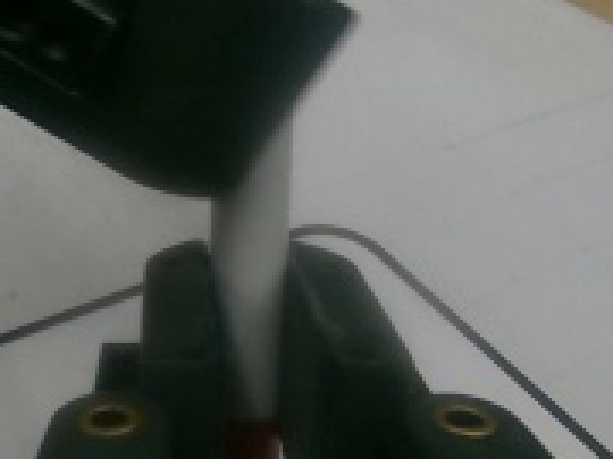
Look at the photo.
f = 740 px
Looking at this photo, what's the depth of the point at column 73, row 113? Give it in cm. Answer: approximately 8.2cm
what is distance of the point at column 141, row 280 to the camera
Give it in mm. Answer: approximately 197mm
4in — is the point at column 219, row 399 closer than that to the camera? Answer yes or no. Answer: yes
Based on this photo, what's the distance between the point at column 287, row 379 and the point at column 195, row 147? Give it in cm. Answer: approximately 3.1cm
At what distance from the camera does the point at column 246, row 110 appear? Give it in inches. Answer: approximately 3.2in
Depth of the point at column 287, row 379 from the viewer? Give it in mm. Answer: approximately 92mm
